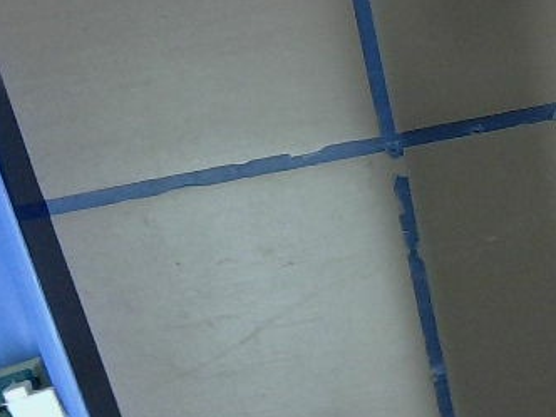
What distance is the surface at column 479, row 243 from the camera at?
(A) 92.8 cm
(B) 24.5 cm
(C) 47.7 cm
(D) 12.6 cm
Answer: C
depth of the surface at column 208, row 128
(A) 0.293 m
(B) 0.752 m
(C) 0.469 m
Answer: C
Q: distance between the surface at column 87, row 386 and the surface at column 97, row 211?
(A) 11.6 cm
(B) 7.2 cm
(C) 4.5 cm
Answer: A
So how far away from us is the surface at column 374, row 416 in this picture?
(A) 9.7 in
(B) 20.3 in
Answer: B
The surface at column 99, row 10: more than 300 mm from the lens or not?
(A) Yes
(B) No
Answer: A
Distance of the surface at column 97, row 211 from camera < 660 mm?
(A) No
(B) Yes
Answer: B
